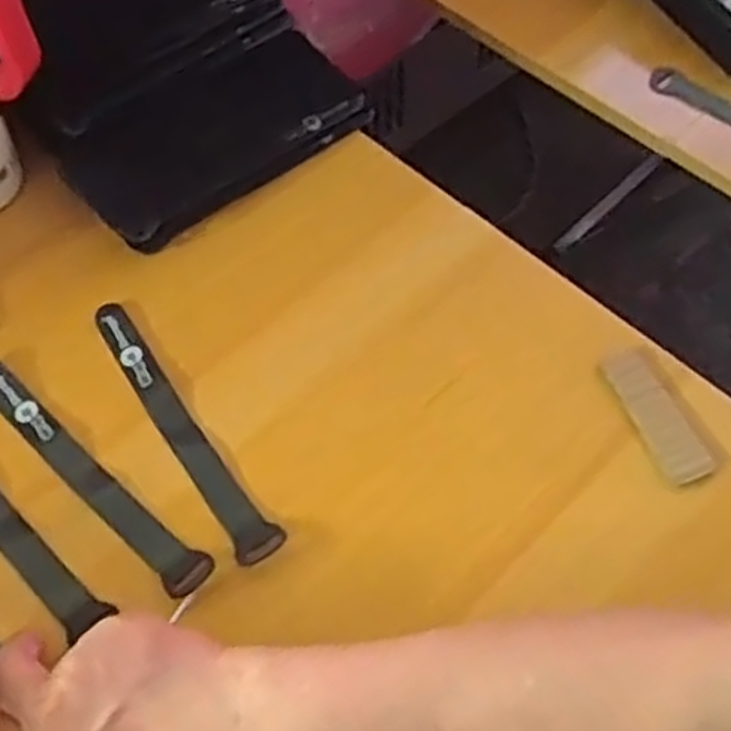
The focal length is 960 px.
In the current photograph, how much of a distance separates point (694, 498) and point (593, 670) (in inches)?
7.07

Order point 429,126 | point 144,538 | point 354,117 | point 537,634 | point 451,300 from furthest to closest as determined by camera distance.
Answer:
point 429,126, point 354,117, point 451,300, point 144,538, point 537,634

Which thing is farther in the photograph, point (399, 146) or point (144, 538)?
point (399, 146)

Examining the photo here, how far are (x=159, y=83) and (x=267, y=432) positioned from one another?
0.249 m

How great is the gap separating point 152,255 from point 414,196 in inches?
6.81

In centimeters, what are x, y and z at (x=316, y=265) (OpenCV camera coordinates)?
(-3.1, -6.3, 60.2)

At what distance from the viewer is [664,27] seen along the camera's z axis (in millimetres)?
767

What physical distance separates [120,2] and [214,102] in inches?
3.46

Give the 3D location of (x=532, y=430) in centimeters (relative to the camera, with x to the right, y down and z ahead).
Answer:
(9.7, 3.7, 56.5)

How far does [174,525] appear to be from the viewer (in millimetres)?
518

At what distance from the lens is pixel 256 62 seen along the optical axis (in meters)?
0.656

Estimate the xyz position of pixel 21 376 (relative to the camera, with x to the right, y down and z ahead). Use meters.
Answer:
(-0.202, 0.006, 0.566)

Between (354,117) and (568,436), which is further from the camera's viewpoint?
(354,117)

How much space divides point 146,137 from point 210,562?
0.283m

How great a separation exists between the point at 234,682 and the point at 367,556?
0.138 m

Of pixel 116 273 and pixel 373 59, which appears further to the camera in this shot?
pixel 373 59

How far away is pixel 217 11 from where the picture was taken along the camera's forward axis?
2.137ft

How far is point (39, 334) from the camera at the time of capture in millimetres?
581

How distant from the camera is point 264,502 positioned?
52.6cm

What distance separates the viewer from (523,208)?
4.229 feet

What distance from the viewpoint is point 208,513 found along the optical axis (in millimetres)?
522

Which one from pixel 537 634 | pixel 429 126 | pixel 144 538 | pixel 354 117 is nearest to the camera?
pixel 537 634

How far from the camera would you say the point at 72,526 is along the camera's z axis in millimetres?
521
